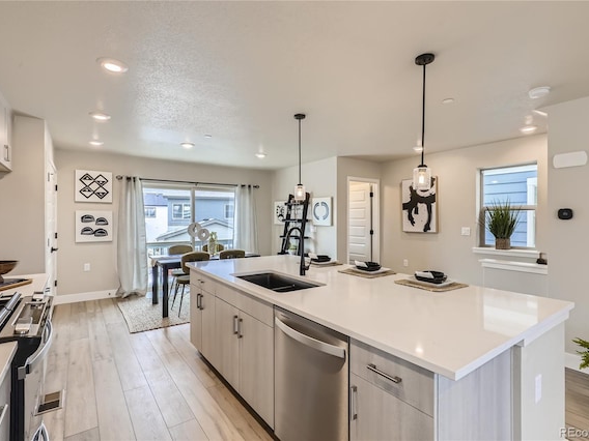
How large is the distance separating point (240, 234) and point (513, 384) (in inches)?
223

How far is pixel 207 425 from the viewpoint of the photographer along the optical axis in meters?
2.00

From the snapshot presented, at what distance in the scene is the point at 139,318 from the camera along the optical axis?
411 centimetres

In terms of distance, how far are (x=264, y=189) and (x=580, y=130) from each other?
208 inches

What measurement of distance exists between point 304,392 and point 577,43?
2.59 metres

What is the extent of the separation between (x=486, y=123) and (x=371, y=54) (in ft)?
7.17

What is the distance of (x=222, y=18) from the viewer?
160cm

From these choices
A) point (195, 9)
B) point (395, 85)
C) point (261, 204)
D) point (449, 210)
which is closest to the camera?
point (195, 9)

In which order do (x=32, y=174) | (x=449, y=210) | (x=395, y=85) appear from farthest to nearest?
(x=449, y=210), (x=32, y=174), (x=395, y=85)

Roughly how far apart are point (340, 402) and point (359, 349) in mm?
294

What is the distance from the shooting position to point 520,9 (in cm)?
156

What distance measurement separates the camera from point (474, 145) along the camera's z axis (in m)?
4.43

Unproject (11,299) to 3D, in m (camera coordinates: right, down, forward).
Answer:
(-1.56, 0.44, 1.70)

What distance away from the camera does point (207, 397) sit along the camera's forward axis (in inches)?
91.4

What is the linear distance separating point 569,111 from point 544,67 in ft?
3.17

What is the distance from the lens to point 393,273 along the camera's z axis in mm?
2443

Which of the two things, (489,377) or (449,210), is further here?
(449,210)

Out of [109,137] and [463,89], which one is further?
[109,137]

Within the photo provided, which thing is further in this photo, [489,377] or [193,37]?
[193,37]

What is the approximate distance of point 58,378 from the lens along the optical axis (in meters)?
2.56

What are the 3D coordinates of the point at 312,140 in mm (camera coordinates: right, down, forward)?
(246, -1093, 4172)

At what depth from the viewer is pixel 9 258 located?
2.94 metres

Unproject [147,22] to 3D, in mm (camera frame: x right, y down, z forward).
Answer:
(-781, -1057, 1635)
